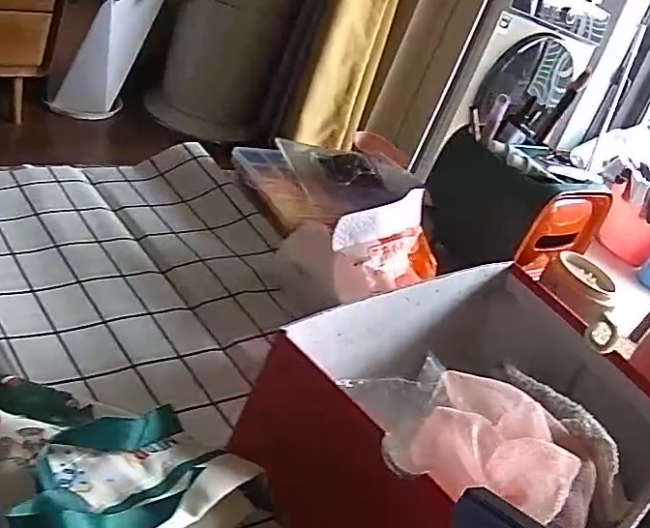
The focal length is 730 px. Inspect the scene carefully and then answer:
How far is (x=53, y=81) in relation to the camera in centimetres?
170.6

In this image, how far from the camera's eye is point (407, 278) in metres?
0.584

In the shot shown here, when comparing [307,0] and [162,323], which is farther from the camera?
[307,0]

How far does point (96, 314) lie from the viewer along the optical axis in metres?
0.487

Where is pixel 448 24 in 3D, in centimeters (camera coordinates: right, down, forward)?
(32.7, -61.1, 177.3)

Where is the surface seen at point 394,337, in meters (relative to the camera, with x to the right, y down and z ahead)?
(0.048, 0.050, 0.496)

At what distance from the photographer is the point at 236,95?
188.8cm

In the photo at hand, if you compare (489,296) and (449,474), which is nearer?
(449,474)

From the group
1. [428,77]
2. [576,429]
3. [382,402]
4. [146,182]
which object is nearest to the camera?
[576,429]

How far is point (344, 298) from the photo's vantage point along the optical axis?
0.552 metres

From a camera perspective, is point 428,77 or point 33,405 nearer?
point 33,405

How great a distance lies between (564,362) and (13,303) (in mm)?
415

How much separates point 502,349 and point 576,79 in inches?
76.58

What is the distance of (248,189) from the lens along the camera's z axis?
2.289 feet

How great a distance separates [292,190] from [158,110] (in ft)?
4.426

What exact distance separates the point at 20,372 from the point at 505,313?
0.372 meters

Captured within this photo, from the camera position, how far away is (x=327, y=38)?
5.529ft

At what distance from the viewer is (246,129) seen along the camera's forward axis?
1946 mm

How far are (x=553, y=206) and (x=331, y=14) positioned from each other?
3.714 feet

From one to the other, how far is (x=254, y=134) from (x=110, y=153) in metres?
0.413

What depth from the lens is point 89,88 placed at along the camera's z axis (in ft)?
5.664

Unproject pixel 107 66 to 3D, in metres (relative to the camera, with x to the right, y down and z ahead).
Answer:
(-0.527, -0.500, 1.702)

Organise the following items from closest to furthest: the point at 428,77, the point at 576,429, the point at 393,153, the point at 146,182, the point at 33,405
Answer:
the point at 33,405, the point at 576,429, the point at 146,182, the point at 393,153, the point at 428,77
